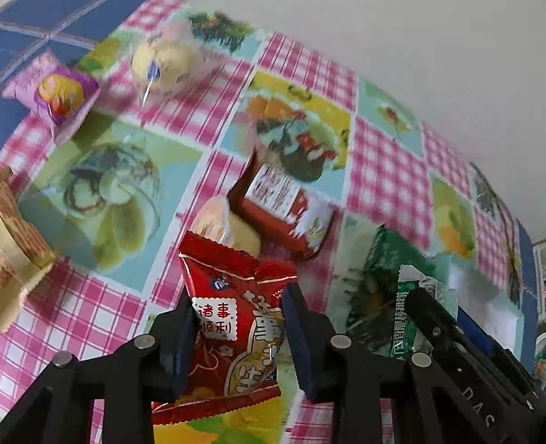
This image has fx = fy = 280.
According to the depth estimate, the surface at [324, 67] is 30.1 cm from the camera.
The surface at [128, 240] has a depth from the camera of 16.1 cm.
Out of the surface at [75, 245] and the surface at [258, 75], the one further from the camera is the surface at [258, 75].
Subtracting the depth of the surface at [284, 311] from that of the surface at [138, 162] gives 7.5 cm.
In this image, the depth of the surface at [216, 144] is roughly 20.9 cm.
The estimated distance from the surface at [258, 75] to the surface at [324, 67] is 10.2 cm.
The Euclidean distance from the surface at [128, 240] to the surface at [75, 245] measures 3.7 cm.
